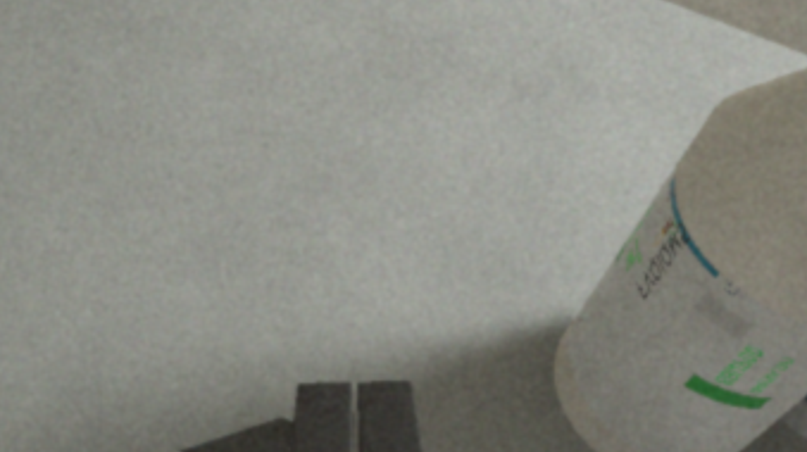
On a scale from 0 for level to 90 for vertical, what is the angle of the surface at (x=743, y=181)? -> 60°.
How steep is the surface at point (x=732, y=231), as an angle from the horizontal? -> 89°.
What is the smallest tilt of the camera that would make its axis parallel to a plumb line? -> 37°.
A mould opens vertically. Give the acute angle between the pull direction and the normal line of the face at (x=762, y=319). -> 90°.
